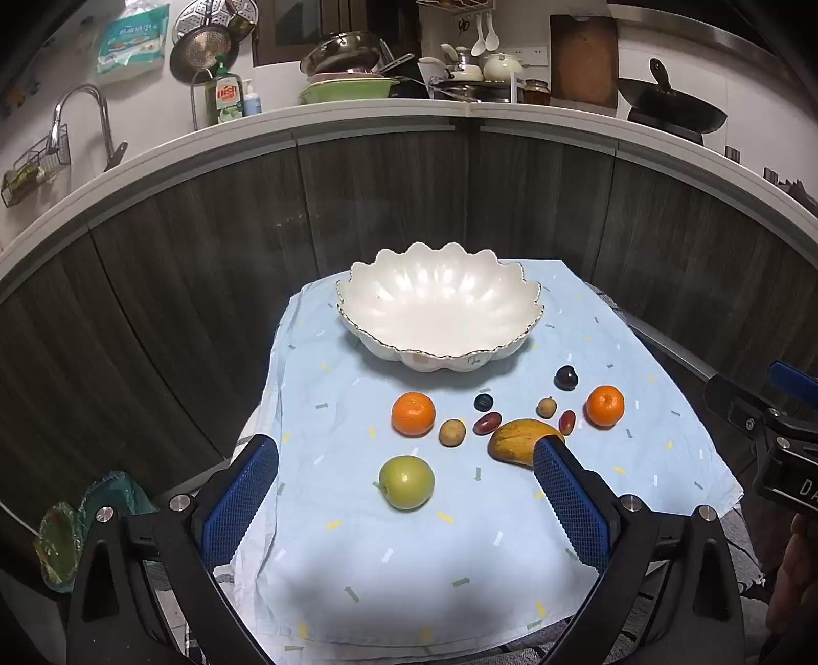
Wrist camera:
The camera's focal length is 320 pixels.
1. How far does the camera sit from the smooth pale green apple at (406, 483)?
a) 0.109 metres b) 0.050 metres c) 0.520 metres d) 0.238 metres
d
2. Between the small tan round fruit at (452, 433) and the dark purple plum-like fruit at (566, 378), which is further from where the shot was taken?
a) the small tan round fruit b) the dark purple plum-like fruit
b
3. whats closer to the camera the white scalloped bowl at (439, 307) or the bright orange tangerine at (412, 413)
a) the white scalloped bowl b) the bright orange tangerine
b
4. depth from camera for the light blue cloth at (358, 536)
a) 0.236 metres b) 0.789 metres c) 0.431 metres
a
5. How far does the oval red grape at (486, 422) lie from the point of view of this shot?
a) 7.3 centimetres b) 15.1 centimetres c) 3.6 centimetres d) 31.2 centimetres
d
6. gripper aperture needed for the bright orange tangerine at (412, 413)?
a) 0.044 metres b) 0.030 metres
a
